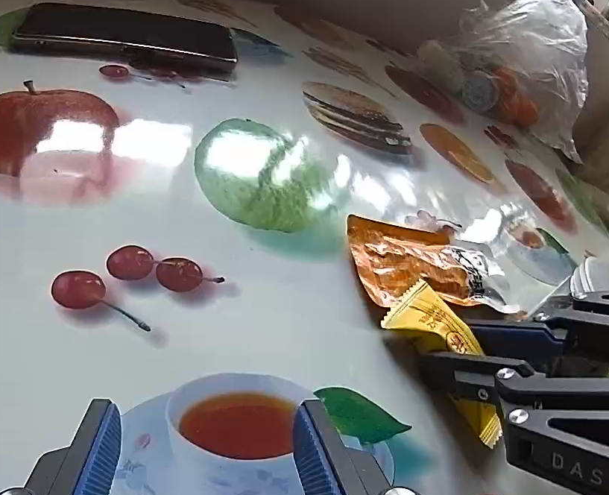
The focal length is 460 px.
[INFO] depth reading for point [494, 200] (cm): 36.1
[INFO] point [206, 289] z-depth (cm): 18.3
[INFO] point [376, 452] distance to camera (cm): 16.7
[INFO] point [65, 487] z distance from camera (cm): 7.0
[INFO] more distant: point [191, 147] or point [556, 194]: point [556, 194]
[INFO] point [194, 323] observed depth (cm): 17.0
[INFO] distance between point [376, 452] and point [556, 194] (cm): 41.3
